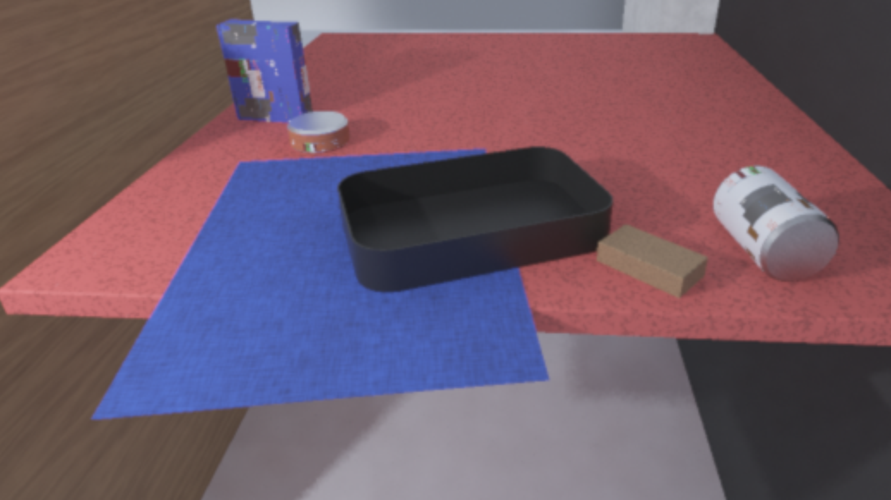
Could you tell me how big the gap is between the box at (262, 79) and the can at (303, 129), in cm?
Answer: About 4.9 cm.
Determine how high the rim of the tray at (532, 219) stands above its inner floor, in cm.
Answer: About 4.5 cm.
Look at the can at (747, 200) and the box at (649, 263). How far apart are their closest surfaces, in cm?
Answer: About 4.1 cm.
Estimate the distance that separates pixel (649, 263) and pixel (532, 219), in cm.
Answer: About 15.8 cm.
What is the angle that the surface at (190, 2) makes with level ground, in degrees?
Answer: About 90°.
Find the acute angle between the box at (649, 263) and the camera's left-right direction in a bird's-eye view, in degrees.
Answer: About 47°.
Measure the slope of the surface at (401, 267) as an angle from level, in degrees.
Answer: About 90°.
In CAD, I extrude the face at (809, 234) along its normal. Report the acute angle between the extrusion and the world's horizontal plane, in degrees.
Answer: About 0°.
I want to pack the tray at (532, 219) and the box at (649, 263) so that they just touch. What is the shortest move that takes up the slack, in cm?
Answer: About 0.8 cm.
